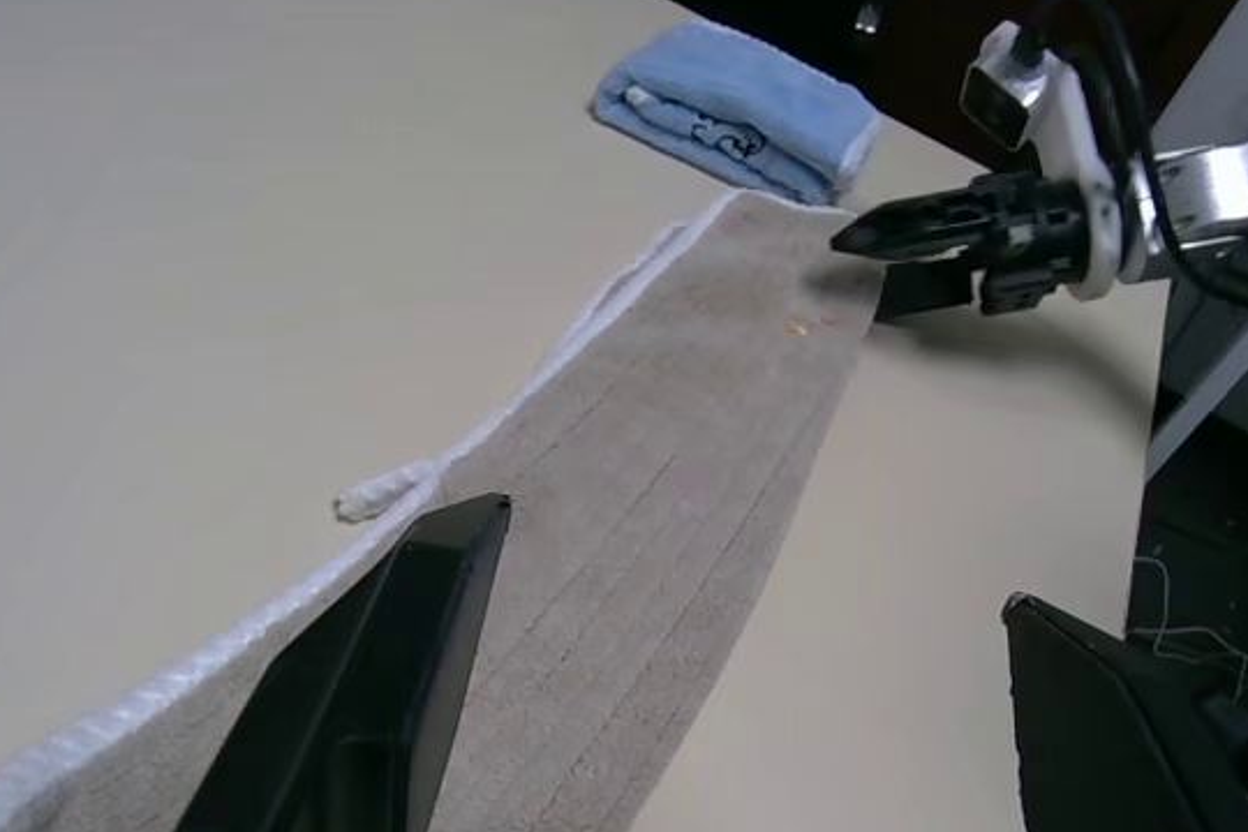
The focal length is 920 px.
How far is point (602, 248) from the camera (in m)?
0.41
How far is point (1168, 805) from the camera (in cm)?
8.5
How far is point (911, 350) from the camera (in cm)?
42.8
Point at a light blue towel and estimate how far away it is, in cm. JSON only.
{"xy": [706, 93], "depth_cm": 45.9}
